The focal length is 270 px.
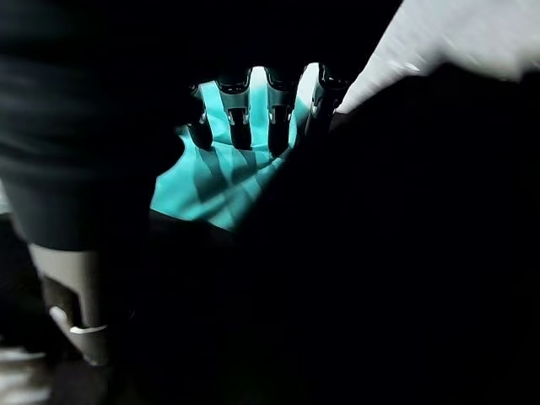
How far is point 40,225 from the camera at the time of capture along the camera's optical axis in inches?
3.03

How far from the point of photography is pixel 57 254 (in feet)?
0.28

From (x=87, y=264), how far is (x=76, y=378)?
5.0 cm

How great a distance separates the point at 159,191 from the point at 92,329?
0.08 meters

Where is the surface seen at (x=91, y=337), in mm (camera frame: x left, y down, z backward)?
(62, 47, -101)

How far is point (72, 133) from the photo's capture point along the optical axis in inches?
2.39

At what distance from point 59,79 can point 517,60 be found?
0.831ft

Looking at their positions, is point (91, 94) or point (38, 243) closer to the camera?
point (91, 94)

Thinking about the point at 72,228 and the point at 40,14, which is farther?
the point at 72,228

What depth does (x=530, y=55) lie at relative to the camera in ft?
0.55

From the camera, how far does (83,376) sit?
0.330 feet

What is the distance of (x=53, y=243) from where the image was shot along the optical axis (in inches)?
3.21

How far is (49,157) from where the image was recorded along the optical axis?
6.4cm

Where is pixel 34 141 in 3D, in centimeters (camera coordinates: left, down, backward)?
(5.1, -1.6, -6.1)

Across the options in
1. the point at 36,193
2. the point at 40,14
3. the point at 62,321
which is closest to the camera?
the point at 40,14

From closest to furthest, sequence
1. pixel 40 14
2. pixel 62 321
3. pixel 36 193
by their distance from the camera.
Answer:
1. pixel 40 14
2. pixel 36 193
3. pixel 62 321

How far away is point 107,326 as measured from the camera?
103 mm

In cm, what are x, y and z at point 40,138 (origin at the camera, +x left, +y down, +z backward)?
(4.9, -1.7, -6.1)

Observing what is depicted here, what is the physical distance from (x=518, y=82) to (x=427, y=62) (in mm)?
60

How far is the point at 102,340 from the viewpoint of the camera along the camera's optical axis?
0.333 feet

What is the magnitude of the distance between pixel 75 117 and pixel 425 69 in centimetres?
24.1
